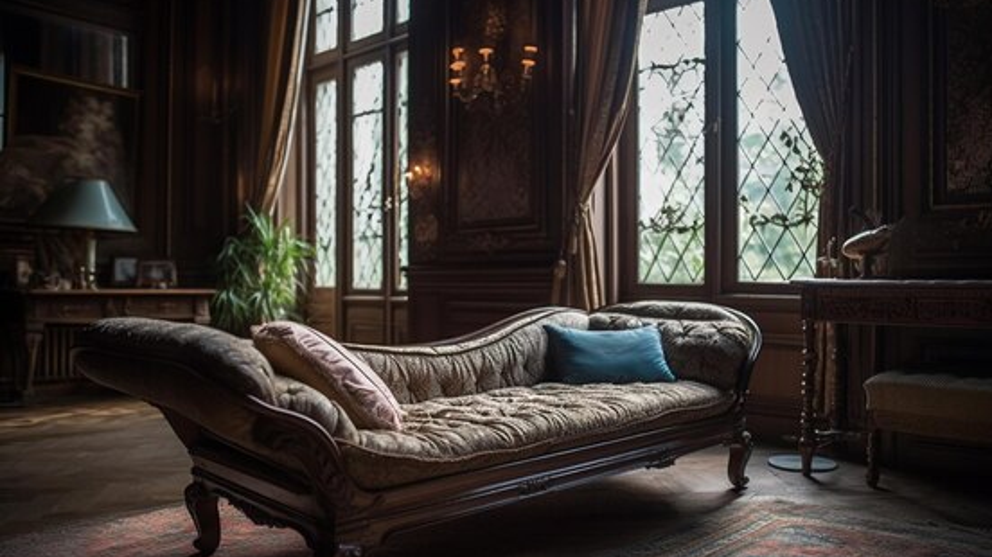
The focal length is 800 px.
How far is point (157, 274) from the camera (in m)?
5.445
